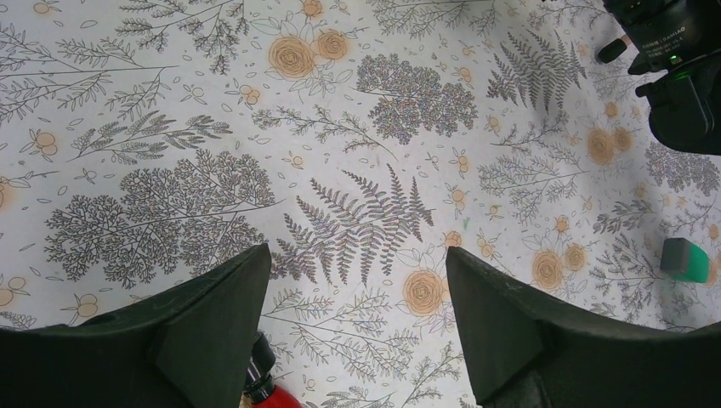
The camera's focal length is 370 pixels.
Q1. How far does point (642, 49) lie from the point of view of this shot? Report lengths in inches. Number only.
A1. 11.9

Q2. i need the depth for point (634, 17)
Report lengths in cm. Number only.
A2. 28.7

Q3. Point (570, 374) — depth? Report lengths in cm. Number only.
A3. 6.1

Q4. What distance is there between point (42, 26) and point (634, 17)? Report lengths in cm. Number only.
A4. 44.6

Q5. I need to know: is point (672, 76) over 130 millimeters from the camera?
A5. Yes

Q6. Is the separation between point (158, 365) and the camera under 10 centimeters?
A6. Yes

